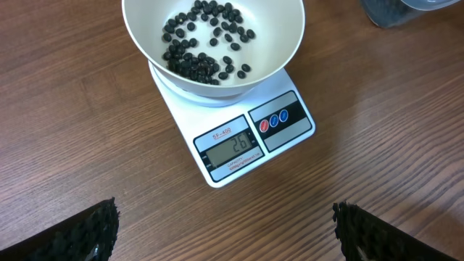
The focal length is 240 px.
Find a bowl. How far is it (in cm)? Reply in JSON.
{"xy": [272, 17], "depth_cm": 26.8}
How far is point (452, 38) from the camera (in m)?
0.389
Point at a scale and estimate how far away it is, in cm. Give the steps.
Position in the image: (241, 127)
Edge pixels: (179, 127), (285, 71)
Span in pixels = √((285 − 179)² + (127 − 71)²) = 120 px
Real span ≈ 14.9 cm
Distance = focal length × real span / span in pixels = 240 × 14.9 / 120 = 29.8 cm
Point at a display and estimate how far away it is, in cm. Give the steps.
Position in the image: (237, 144)
Edge pixels: (209, 160), (248, 138)
Span in pixels = √((248 − 209)² + (160 − 138)²) = 45 px
Real span ≈ 5.1 cm
Distance = focal length × real span / span in pixels = 240 × 5.1 / 45 = 27.2 cm
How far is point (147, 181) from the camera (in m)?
0.267
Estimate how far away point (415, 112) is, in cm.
34.4
